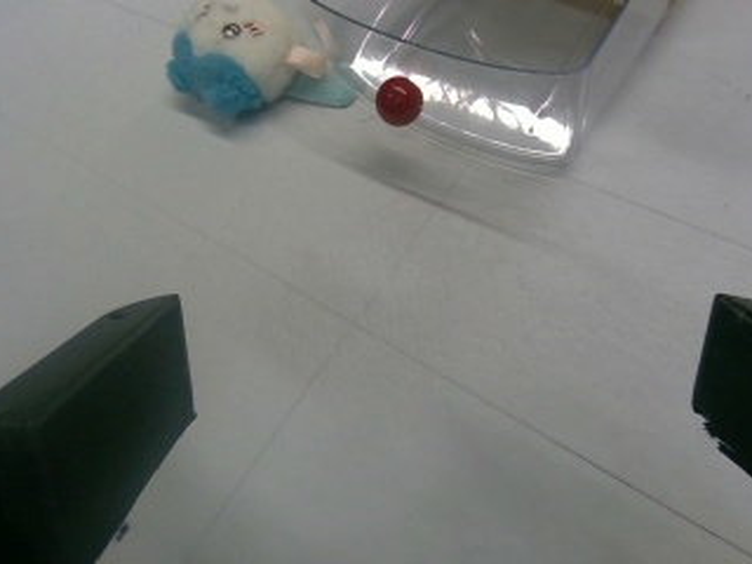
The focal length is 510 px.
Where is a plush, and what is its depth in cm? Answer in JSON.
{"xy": [240, 64], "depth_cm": 21.4}
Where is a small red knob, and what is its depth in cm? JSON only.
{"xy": [400, 95], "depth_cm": 18.1}
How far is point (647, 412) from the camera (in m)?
0.156
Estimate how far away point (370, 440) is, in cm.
16.3
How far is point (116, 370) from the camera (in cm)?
6.8
